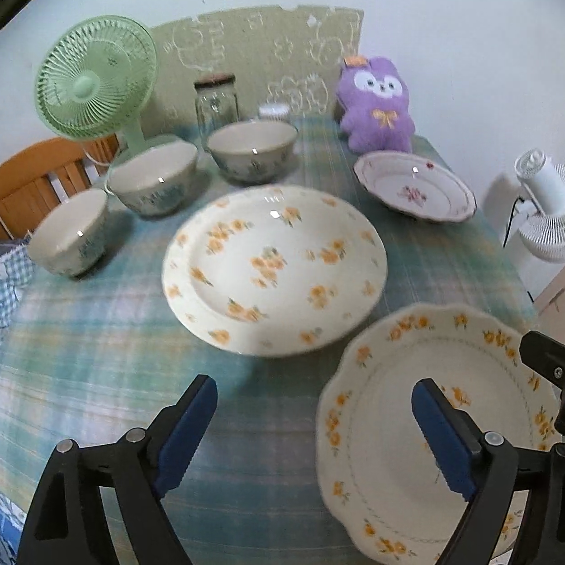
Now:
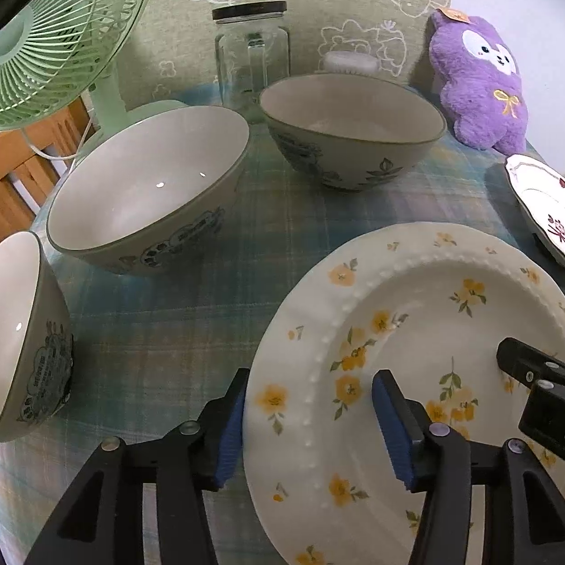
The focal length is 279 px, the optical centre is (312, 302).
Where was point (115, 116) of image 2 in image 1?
[137, 142]
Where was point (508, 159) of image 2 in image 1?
[367, 156]
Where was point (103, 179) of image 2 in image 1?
[134, 173]
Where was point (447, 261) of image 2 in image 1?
[272, 198]
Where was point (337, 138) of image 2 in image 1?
[229, 154]
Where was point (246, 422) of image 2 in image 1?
[171, 244]
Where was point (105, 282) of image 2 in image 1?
[127, 223]
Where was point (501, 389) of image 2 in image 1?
[303, 257]
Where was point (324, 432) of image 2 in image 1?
[198, 251]
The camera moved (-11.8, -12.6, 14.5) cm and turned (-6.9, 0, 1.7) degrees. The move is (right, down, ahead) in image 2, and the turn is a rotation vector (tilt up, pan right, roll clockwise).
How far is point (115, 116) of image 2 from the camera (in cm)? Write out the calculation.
In image 1: (137, 142)
Lens distortion: too large to triangulate
Depth ≈ 19.8 cm
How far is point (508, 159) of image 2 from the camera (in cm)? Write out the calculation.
In image 1: (367, 156)
Lens distortion: too large to triangulate
Depth ≈ 19.5 cm
